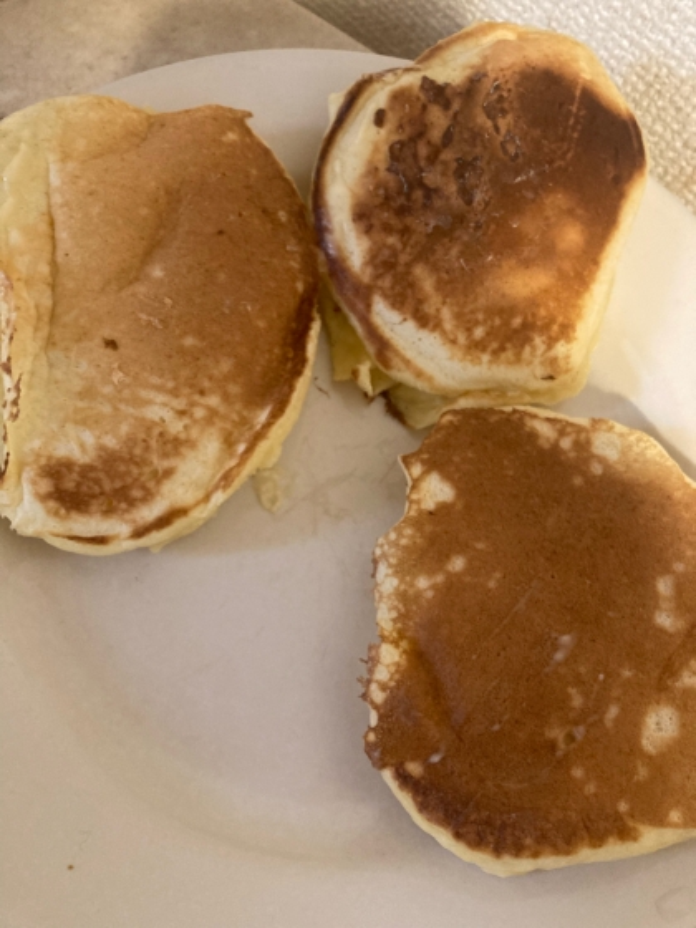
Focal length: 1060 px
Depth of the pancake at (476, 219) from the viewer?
Roughly 23 cm from the viewpoint.
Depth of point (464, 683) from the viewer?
Roughly 22 cm from the viewpoint.
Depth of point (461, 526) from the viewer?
Roughly 23 cm from the viewpoint.
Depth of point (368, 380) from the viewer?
Roughly 24 cm from the viewpoint.
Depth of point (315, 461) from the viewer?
Roughly 24 cm from the viewpoint.
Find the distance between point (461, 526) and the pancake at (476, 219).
I get 7 cm.
